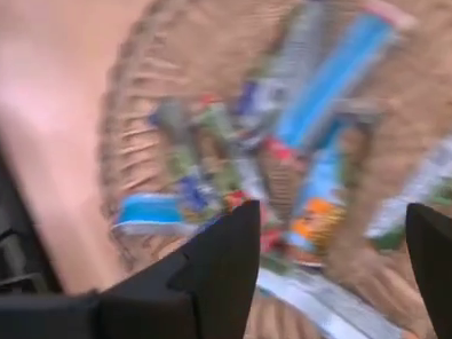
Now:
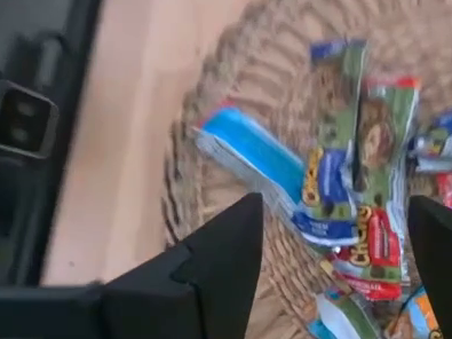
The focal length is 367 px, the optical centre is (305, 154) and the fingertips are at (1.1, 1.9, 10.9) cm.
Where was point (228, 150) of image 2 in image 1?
[142, 224]
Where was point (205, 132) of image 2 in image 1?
[124, 222]
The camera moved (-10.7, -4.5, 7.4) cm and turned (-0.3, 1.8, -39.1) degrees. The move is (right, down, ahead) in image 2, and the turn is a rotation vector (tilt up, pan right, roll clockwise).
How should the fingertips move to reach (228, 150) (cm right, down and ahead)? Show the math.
Same point in image 1: (142, 224)
Lens distortion: small
Without the rotation = (142, 224) rotated by (0.3, -1.8, 39.1) degrees = (122, 99)
Shift in x = 122 - 228 = -106 px
Pixels from centre = 122 - 305 = -183 px
Depth = (focal length * move right - pixels from centre * move ahead) / shift = (367 * (-10.7) - (-183) * 7.4) / (-106) = (-3926.9 - (-1354.2)) / (-106) = -2572.7 / (-106) = 24.3 cm
Right of the camera = (x - centre x) * depth / focal length = (228 - 305) * 24.3 / 367 = -5.1 cm
Down from the camera = (y - centre y) * depth / focal length = (150 - 154) * 24.3 / 367 = -0.3 cm
From the fingertips = (right, down, depth) - fingertips = (-5.1, -0.3, 24.3) - (1.1, 1.9, 10.9) = (-6.2, -2.2, 13.4) cm
Would closing now pinch that exact spot? no
